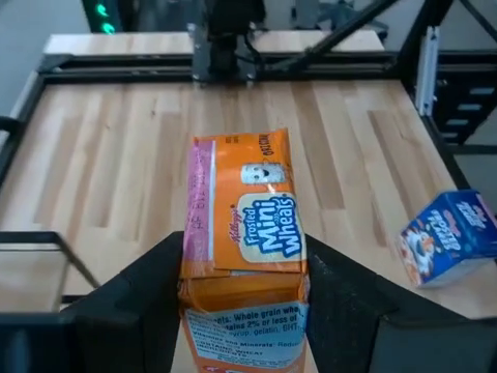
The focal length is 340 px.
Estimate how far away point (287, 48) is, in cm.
74.5
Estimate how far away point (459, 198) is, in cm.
36.6
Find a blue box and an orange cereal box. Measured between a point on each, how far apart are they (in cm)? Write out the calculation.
Blue box: at (451, 239), depth ≈ 36.6 cm
Orange cereal box: at (244, 278), depth ≈ 8.6 cm
Gap across the image ≈ 25.9 cm
Depth gap = 36.6 − 8.6 = 28.0 cm
Total distance = √(gap across the image² + depth gap²) = √(25.9² + 28.0²) = 38.1 cm
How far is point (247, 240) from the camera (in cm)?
9.1
